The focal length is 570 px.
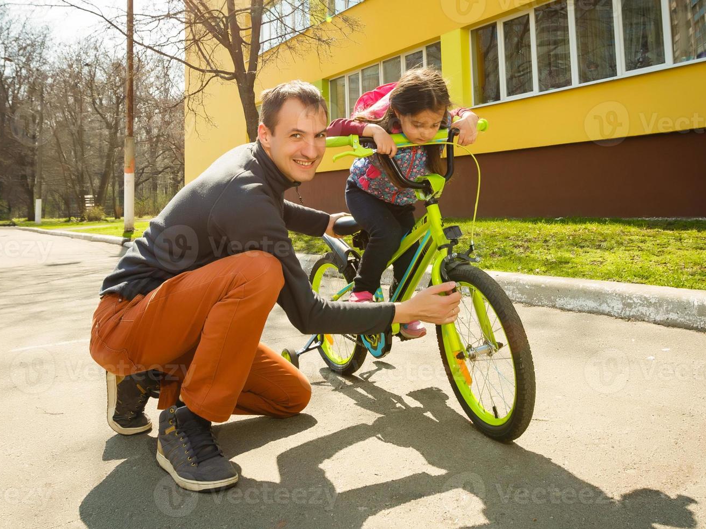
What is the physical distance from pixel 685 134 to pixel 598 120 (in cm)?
141

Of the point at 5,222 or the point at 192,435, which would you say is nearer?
the point at 192,435

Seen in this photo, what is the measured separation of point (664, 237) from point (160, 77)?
1104 cm

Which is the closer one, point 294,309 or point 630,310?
point 294,309

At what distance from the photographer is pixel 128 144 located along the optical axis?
16.1 metres

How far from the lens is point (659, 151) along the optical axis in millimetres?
8459

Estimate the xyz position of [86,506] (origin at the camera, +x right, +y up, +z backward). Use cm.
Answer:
(-92, -84, -196)

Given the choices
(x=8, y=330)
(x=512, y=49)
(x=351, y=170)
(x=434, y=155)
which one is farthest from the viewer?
(x=512, y=49)

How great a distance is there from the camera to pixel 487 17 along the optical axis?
35.5ft

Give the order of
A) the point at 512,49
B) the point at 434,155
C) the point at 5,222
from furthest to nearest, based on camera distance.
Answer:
the point at 5,222, the point at 512,49, the point at 434,155

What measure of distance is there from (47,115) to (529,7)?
111ft

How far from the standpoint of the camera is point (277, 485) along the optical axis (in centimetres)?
209

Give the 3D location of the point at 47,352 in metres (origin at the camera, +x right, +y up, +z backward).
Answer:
(-2.15, -0.62, -4.00)

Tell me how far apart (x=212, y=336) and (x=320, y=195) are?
44.3ft

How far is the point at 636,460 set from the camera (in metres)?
2.13

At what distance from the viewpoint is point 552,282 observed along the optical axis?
4.68 metres

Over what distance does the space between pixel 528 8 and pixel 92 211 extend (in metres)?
28.9

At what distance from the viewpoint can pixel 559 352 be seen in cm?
353

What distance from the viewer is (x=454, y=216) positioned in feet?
38.1

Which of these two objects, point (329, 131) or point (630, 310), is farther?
point (630, 310)

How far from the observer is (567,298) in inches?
178

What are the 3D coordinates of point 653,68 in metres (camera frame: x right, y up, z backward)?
(4.67, 3.05, -8.77)

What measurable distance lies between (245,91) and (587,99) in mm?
6811
